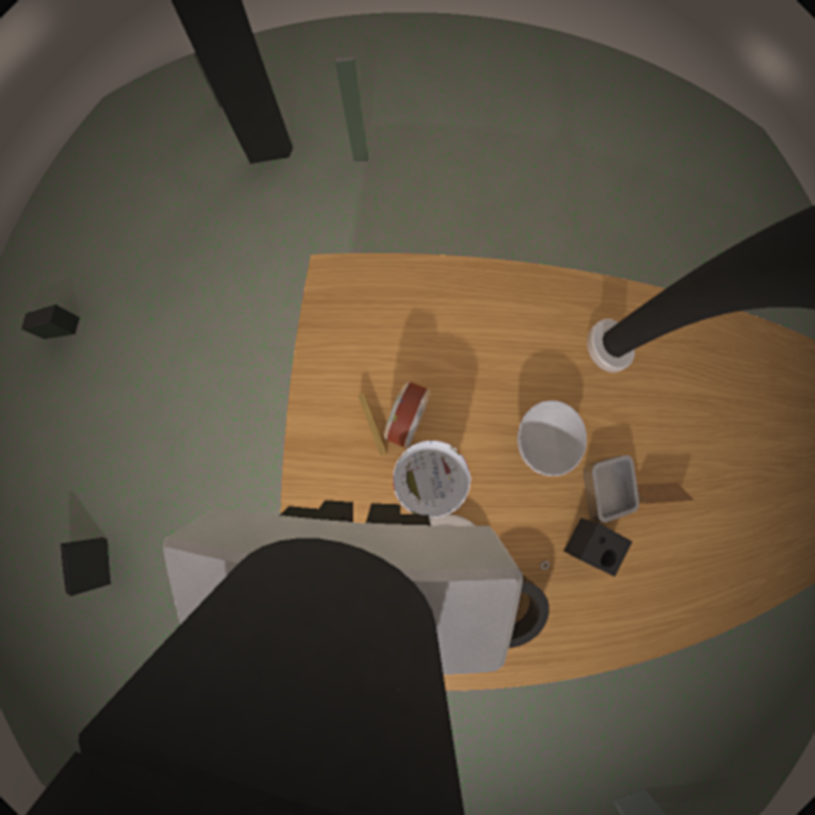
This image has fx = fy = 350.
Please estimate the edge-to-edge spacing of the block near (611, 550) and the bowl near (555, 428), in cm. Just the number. 8.6
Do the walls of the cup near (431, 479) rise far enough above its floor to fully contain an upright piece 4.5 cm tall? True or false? True
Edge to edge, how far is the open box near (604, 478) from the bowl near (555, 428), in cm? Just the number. 3.4
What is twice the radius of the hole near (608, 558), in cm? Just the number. 2.9
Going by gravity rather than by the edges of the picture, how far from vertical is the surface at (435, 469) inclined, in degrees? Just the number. 90
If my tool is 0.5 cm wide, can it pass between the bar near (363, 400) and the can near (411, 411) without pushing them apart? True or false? True
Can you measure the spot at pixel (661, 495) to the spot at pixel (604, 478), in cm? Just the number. 11.1
